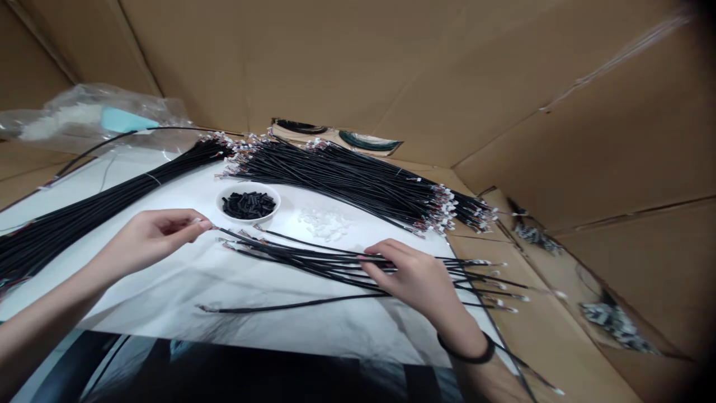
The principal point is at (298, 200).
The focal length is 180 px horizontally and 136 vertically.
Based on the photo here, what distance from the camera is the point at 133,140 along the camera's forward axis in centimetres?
42.8

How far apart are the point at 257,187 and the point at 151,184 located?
20.0 centimetres

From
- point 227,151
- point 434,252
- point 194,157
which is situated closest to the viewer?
point 434,252

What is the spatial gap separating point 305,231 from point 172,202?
27.5 centimetres

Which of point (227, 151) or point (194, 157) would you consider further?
point (227, 151)

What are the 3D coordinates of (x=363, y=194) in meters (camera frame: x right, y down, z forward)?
(0.158, -0.021, 0.430)

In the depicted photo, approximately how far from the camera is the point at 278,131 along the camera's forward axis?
1.931 feet

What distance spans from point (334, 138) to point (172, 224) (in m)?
0.601

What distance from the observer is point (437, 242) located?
390 mm

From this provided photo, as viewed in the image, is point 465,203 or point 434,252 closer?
point 434,252

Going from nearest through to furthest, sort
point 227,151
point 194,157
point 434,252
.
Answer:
point 434,252 → point 194,157 → point 227,151

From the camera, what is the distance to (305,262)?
1.008ft

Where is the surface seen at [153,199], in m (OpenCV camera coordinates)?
(-0.287, -0.003, 0.350)

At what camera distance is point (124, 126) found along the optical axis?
38.7 cm

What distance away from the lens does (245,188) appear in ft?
1.259

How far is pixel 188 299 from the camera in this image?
0.805ft

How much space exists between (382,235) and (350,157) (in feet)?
0.969

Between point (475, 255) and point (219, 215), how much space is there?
548 millimetres

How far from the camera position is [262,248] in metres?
0.308

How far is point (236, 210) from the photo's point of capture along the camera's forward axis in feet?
1.126

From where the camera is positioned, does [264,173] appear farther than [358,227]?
Yes

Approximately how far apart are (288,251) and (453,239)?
1.228 feet

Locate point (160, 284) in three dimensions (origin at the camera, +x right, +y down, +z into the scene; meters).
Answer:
(-0.199, 0.160, 0.254)
